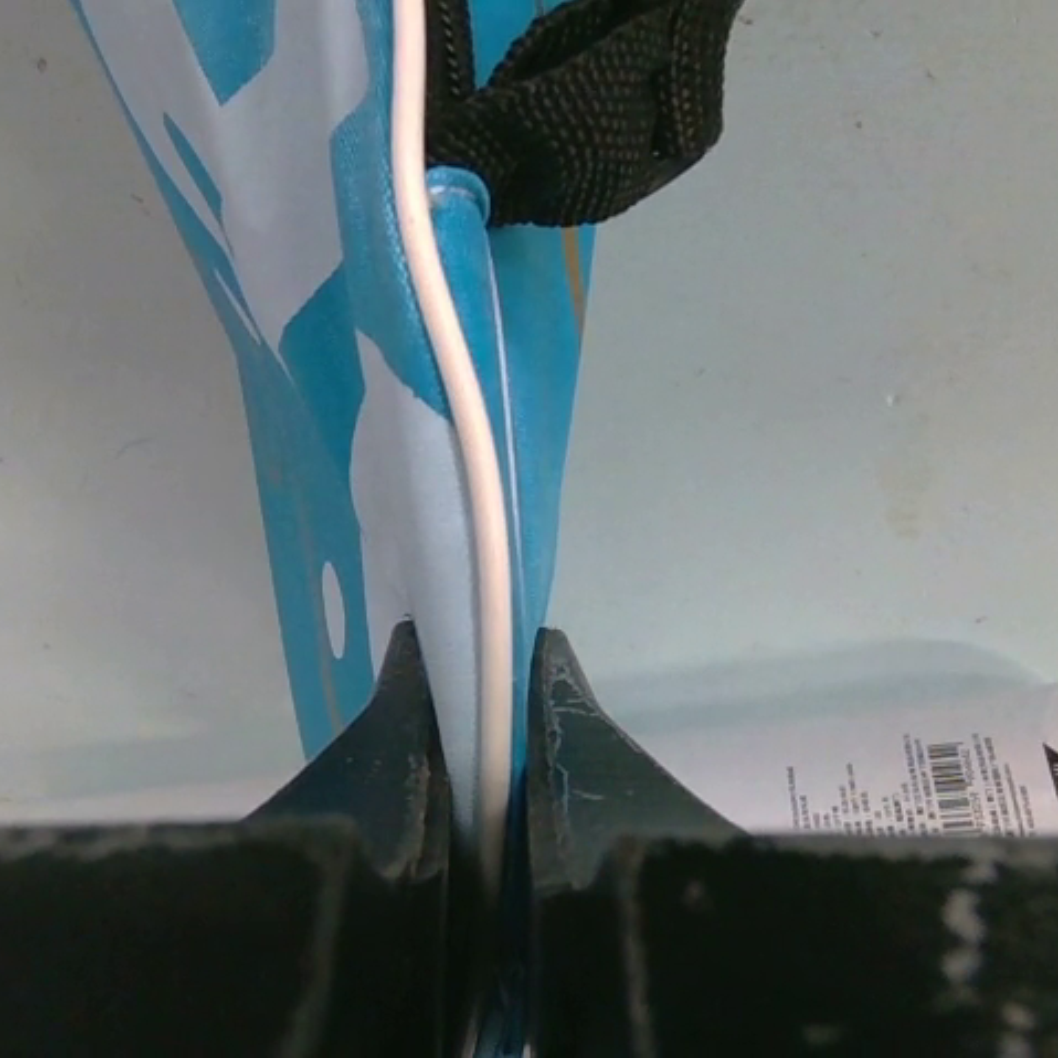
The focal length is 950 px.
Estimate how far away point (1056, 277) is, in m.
0.244
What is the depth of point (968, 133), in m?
0.243
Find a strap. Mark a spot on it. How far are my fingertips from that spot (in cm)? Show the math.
Where the fingertips would meet: pixel (499, 643), depth ≈ 14.9 cm
Strap: pixel (588, 120), depth ≈ 8.3 cm
Forward = object depth - fingertip depth = 8.3 - 14.9 = -6.6 cm
Right of the fingertips ≈ 0.9 cm
Down from the fingertips ≈ -5.4 cm
Total distance = sqrt(forward^2 + right^2 + down^2) = sqrt((-6.6)^2 + 0.9^2 + (-5.4)^2) = 8.6 cm
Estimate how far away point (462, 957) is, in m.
0.087
